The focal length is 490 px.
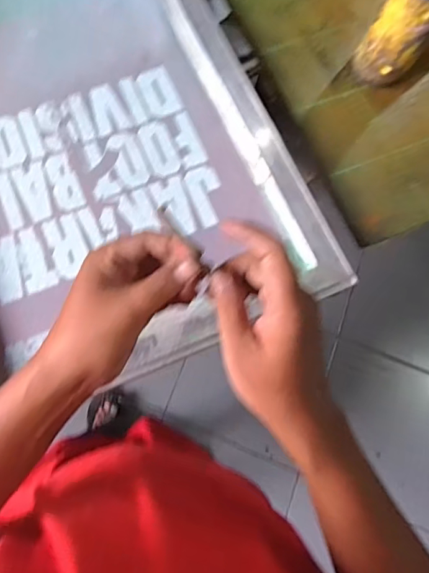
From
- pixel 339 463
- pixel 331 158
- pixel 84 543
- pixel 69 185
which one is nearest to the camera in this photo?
pixel 84 543

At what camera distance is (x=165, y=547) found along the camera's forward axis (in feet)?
1.019

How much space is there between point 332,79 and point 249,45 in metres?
0.129

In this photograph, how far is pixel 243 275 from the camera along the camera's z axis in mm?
337

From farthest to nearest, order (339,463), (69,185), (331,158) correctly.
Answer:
(331,158)
(69,185)
(339,463)

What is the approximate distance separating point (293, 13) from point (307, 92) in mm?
138

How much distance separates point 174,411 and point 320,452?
112.8 cm

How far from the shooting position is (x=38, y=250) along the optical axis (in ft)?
1.820

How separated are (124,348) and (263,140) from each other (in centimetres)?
37.0

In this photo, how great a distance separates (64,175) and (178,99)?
185mm

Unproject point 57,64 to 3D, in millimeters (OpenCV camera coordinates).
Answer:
(-215, -304, 615)

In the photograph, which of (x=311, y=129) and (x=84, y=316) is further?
(x=311, y=129)

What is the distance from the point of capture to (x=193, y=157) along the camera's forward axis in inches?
23.84

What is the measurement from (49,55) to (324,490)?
0.604 meters

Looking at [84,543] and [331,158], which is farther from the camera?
[331,158]

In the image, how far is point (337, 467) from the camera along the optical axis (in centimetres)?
33.8

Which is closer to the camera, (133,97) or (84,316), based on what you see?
(84,316)

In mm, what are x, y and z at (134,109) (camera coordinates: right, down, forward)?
(-106, -235, 610)

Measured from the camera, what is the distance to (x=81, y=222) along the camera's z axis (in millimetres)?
569

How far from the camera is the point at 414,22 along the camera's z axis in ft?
1.784

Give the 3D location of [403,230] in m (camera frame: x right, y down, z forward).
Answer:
(0.234, -0.074, 0.635)

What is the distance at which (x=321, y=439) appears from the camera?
332 mm

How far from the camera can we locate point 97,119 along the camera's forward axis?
60.0cm
